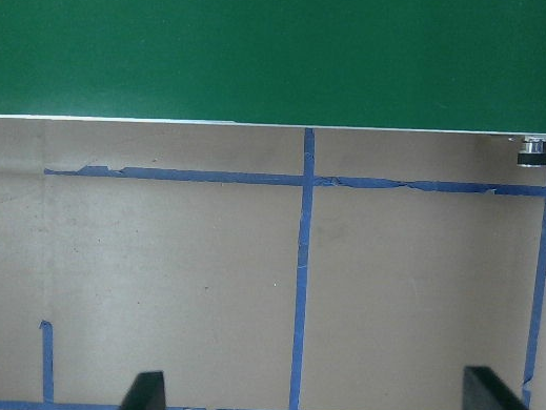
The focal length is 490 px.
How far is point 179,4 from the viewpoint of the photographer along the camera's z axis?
372 mm

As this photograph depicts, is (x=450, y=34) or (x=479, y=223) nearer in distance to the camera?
(x=450, y=34)

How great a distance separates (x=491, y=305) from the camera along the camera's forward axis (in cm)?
47.9

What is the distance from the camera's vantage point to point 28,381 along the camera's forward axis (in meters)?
0.484

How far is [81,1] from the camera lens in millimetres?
371

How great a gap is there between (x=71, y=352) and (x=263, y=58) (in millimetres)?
338

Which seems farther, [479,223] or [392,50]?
[479,223]

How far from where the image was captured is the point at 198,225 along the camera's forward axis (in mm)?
466

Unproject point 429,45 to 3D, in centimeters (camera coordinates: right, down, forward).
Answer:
(12.2, -12.5, 37.7)

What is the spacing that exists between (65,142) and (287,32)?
232mm

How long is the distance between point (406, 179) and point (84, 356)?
0.358 metres

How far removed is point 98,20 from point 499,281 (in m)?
0.430

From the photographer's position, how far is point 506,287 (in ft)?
1.565

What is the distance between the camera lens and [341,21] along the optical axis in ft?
1.228

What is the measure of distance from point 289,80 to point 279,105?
21 millimetres

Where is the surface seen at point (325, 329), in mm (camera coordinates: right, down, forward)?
(52, 123, 481)

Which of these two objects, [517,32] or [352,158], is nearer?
[517,32]

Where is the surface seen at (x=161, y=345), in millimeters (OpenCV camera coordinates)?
(-110, 138, 481)

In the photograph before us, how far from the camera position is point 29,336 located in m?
0.478

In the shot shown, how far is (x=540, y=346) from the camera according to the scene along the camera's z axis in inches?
19.10

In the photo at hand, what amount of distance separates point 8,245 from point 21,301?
0.183 feet
